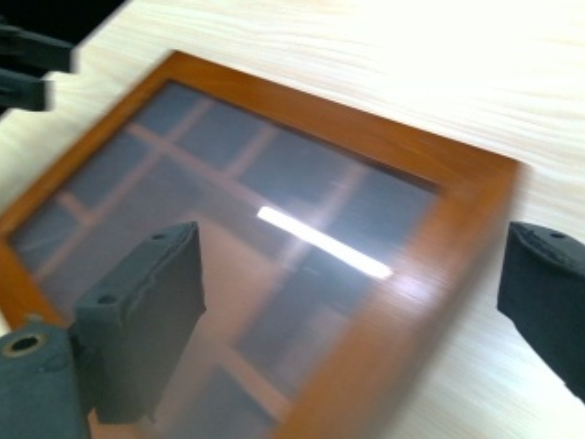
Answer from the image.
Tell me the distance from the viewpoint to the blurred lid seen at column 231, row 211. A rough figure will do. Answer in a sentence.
In camera coordinates, the blurred lid seen at column 231, row 211 has a depth of 23 cm.
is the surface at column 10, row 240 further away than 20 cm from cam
Yes.
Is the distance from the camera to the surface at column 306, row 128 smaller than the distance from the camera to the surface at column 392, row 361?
No.
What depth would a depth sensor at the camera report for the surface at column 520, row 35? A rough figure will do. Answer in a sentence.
In camera coordinates, the surface at column 520, row 35 has a depth of 26 cm.
